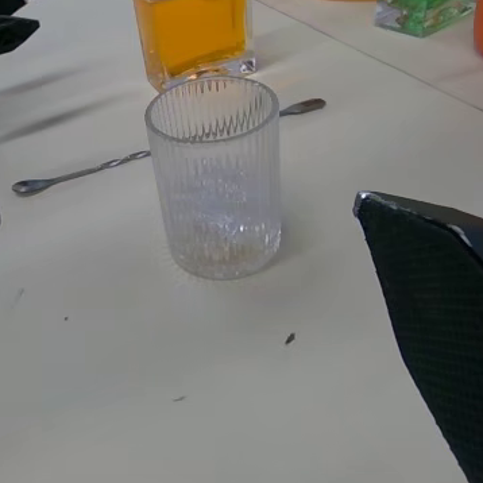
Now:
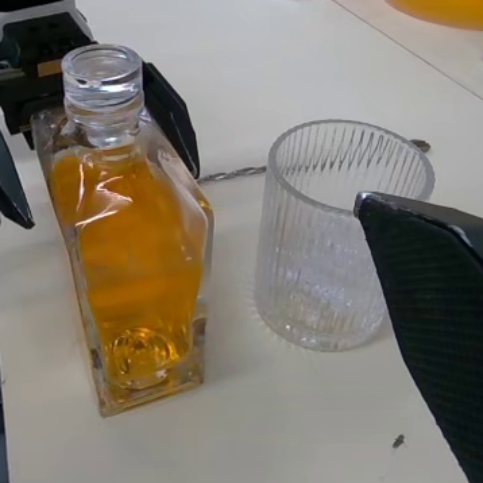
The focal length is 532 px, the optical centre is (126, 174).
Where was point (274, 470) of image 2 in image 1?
[184, 376]
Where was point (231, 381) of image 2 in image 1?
[149, 315]
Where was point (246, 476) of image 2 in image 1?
[160, 385]
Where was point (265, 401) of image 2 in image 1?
[178, 326]
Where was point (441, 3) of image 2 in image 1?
out of view
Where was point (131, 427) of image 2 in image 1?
[63, 363]
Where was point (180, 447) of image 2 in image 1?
[104, 372]
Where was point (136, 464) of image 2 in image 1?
[67, 391]
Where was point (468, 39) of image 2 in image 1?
[365, 10]
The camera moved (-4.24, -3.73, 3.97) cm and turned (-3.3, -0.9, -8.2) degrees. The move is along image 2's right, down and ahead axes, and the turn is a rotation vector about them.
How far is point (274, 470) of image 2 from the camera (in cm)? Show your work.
Match in image 1: (184, 376)
Lens distortion: small
Without the rotation = (184, 376) rotated by (3.3, 0.9, 8.2) degrees = (164, 349)
Disparity in y = 349 - 470 = -121 px
Pixels from centre = 349 - 174 = 175 px
Depth = (focal length * move down - pixels from centre * move ahead) / disparity = (532 * (-3.73) - 175 * 3.97) / (-121) = (-1984.36 - 694.75) / (-121) = -2679.11 / (-121) = 22.1 cm
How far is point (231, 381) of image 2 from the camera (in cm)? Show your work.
Match in image 1: (149, 315)
Lens distortion: small
Without the rotation = (149, 315) rotated by (3.3, 0.9, 8.2) degrees = (139, 285)
Disparity in y = 285 - 381 = -96 px
Pixels from centre = 285 - 174 = 111 px
Depth = (focal length * move down - pixels from centre * move ahead) / disparity = (532 * (-3.73) - 111 * 3.97) / (-96) = (-1984.36 - 440.67) / (-96) = -2425.03 / (-96) = 25.3 cm
